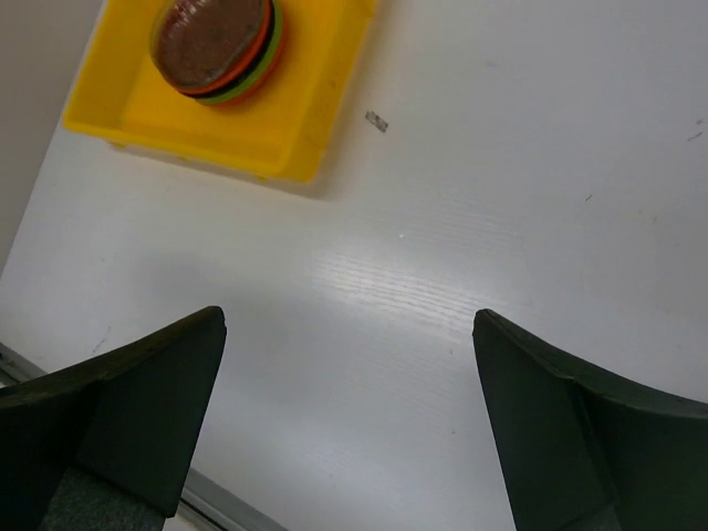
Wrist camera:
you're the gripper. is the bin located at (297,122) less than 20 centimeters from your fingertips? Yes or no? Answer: no
